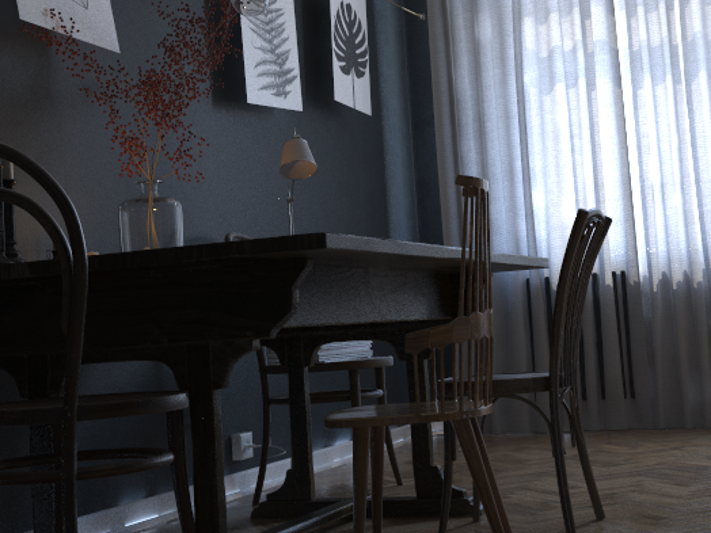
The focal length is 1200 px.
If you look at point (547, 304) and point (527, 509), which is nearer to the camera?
point (527, 509)

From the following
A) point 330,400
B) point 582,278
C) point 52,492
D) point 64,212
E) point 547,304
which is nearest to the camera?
point 64,212

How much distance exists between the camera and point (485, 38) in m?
5.93

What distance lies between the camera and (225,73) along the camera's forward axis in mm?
4449

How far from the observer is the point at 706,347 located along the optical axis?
5404 mm

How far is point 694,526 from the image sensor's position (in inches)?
119

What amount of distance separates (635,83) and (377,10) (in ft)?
4.36

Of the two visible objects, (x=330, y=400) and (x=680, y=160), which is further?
(x=680, y=160)

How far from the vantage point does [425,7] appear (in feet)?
20.4

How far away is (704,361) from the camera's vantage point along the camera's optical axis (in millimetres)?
5405

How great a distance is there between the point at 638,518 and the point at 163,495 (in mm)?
1488

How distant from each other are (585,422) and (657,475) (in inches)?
66.9

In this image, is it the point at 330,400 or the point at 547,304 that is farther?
the point at 547,304

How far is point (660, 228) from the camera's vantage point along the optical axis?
18.2ft

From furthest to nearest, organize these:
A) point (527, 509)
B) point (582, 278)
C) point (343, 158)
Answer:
point (343, 158), point (527, 509), point (582, 278)

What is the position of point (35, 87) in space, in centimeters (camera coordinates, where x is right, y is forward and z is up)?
(-90, 343, 51)

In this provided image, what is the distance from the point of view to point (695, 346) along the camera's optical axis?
5470mm

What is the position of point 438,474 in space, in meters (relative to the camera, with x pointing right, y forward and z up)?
(0.24, 3.50, -0.60)

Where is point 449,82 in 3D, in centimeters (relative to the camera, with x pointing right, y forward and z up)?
(47, 596, 92)

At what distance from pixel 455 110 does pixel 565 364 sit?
10.1ft

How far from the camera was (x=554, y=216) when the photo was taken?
573 centimetres

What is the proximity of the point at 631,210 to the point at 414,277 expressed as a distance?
2.60 m

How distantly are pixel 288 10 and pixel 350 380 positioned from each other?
1.64 meters
